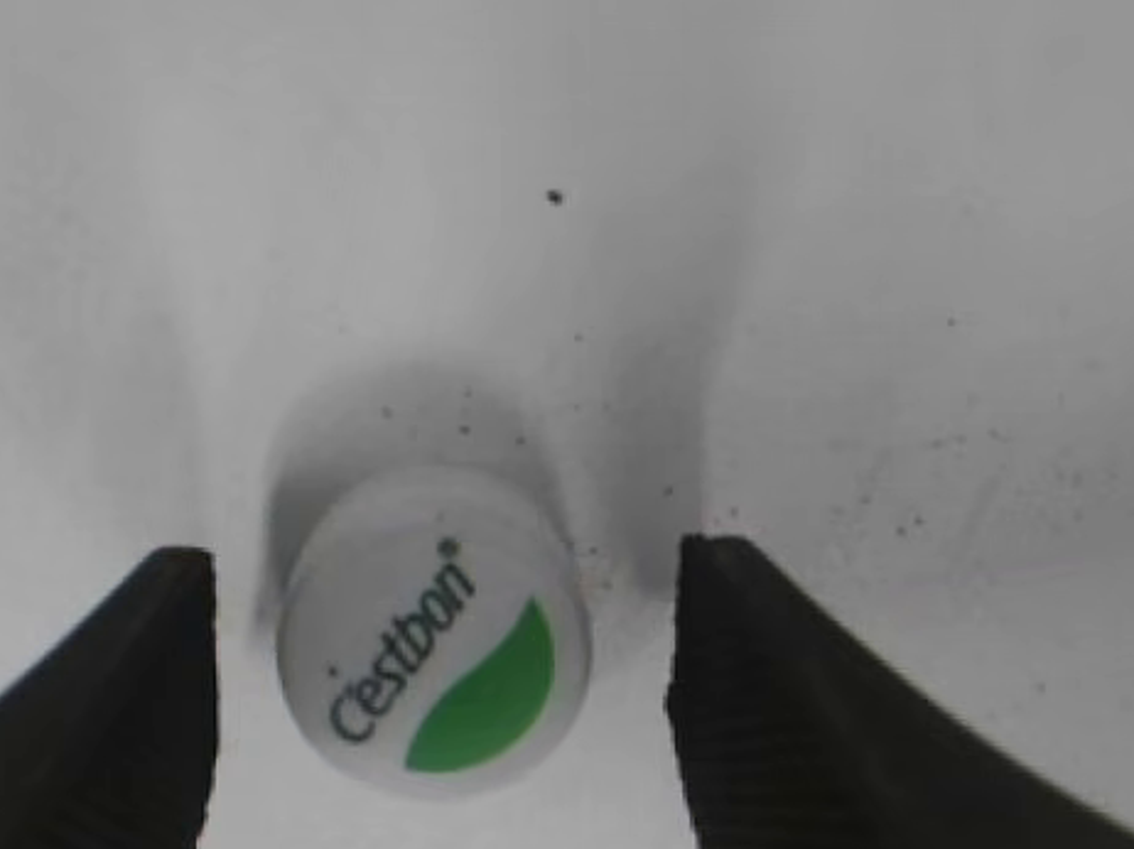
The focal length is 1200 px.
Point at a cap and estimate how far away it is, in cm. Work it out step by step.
Location: (438, 663)
Edge pixels: (433, 467), (433, 793)
Size in pixels = 793 - 467 = 326 px
Actual size ≈ 3.1 cm
Distance = focal length × actual size / size in pixels = 1200 × 3.1 / 326 = 11.4 cm
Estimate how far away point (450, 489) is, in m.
0.113
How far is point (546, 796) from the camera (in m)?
0.127
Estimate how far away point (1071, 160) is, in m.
0.108
